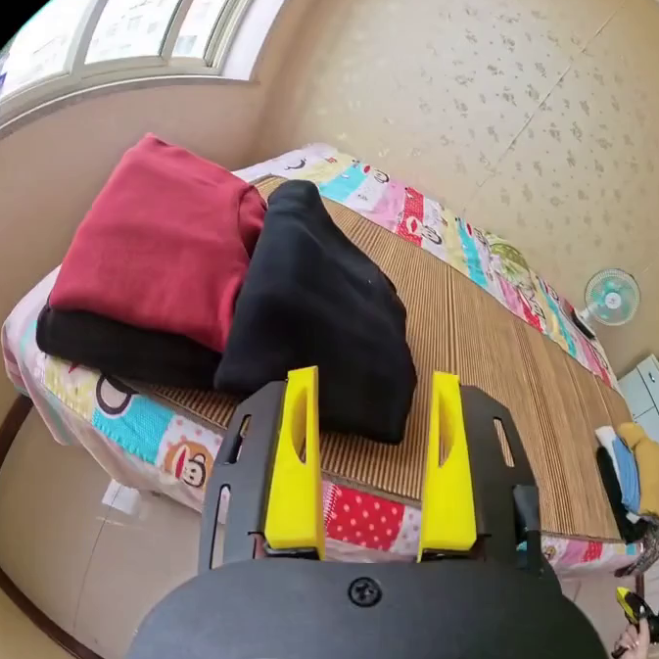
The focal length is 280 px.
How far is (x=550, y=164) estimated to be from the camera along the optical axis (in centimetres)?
122.7

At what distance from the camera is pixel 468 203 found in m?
1.594

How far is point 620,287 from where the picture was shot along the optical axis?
116.6 cm

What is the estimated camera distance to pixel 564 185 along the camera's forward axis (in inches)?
49.38

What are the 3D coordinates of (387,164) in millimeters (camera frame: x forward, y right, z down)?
(1638, 328, -1082)

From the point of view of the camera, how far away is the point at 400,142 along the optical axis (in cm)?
152.9

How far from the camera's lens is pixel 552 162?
1.212 meters

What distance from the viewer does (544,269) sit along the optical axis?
1620 mm

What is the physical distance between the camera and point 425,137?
145.7 centimetres

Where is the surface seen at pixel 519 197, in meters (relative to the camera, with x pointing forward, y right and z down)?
(1.435, 1.167, -0.919)

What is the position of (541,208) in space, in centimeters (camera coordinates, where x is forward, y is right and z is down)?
(140.8, 132.7, -87.4)

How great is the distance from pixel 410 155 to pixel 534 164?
0.783m

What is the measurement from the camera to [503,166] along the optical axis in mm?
1374

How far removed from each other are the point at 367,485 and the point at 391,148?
1.862 meters

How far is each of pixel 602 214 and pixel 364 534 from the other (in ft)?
7.456
